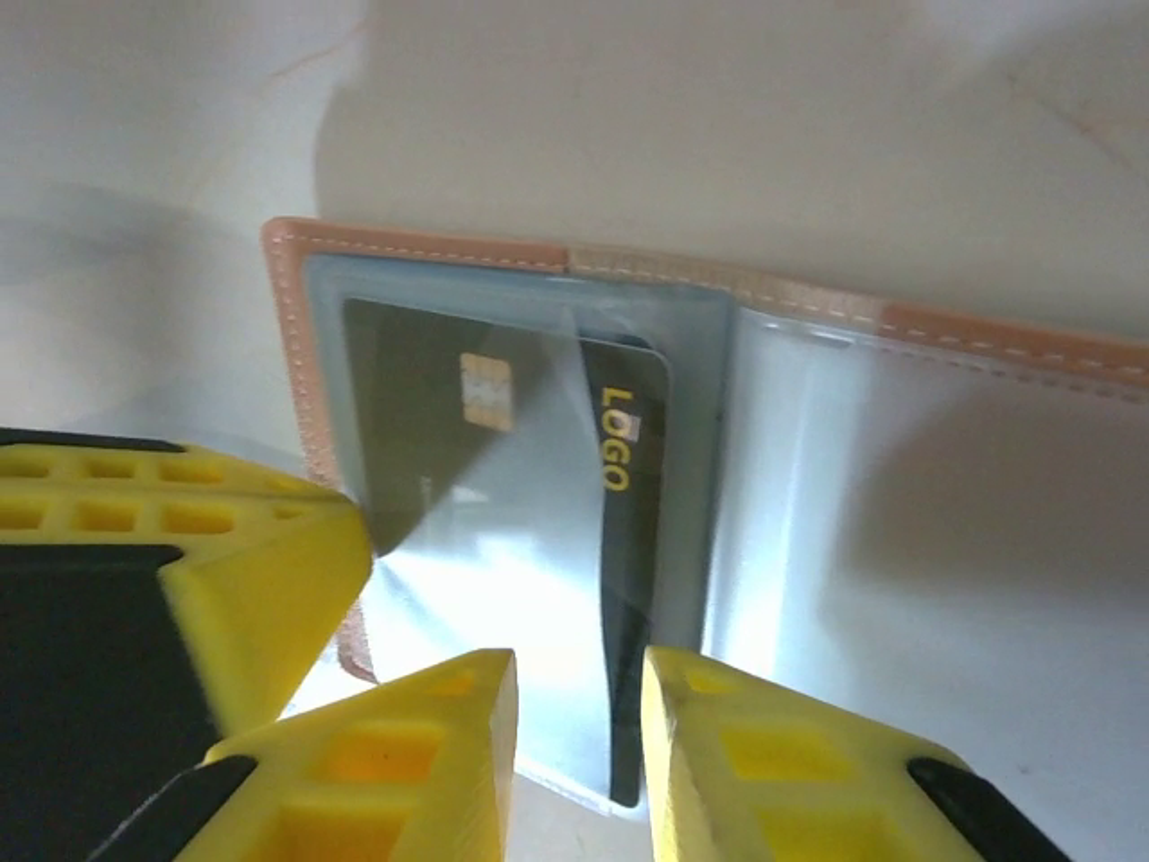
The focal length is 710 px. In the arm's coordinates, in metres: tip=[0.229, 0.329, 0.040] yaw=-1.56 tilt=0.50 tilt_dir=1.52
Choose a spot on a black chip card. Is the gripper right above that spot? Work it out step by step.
Black chip card: pixel (431, 431)
Spot straight below the gripper: (626, 621)
Offset right in the picture ≈ -0.035 m
Offset up in the picture ≈ 0.023 m
Picture right, in the arm's axes = (cos(yaw), sin(yaw)) = (cos(-1.56), sin(-1.56)) = (0.011, -1.000)
Picture up, in the arm's axes = (-sin(yaw), cos(yaw)) = (1.000, 0.011)
Move = offset right · picture right + offset up · picture up = -0.035 · (0.011, -1.000) + 0.023 · (1.000, 0.011) = (0.023, 0.035) m
New position = tip + move = (0.229, 0.329) + (0.023, 0.035) = (0.252, 0.364) m
Distance to move = √(0.023² + 0.035²) = 0.042 m
Lined up (within 0.02 m)? 0.042 ≥ 0.02, so no
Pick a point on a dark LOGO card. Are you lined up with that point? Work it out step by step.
Dark LOGO card: pixel (620, 539)
Spot straight below the gripper: (626, 621)
Offset right in the picture ≈ -0.002 m
Offset up in the picture ≈ 0.014 m
Picture right, in the arm's axes = (cos(yaw), sin(yaw)) = (cos(-1.56), sin(-1.56)) = (0.011, -1.000)
Picture up, in the arm's axes = (-sin(yaw), cos(yaw)) = (1.000, 0.011)
Move = offset right · picture right + offset up · picture up = -0.002 · (0.011, -1.000) + 0.014 · (1.000, 0.011) = (0.014, 0.002) m
New position = tip + move = (0.229, 0.329) + (0.014, 0.002) = (0.243, 0.331) m
Distance to move = √(0.014² + 0.002²) = 0.014 m
Lined up (within 0.02 m)? 0.014 < 0.02, so yes
